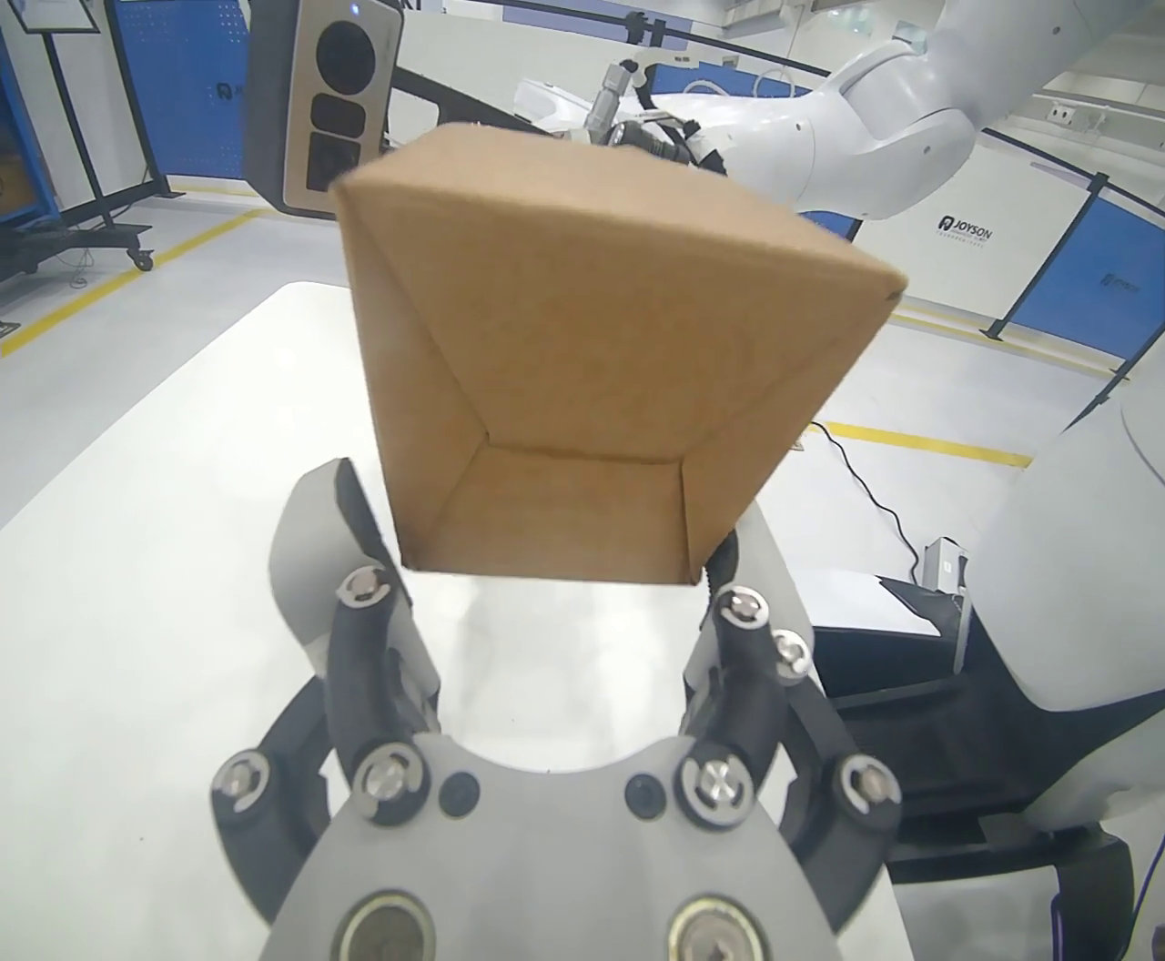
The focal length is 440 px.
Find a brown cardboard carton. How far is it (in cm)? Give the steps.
Location: (601, 341)
Opposite edges: (360, 344), (848, 369)
Apparent size = √((848 - 360)² + (369 - 344)²) = 489 px
Real size ≈ 7.6 cm
Distance = focal length · real size / apparent size = 440 · 7.6 / 489 = 6.8 cm
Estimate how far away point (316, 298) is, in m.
0.584
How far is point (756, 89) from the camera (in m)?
2.165
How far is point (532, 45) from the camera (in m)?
2.115
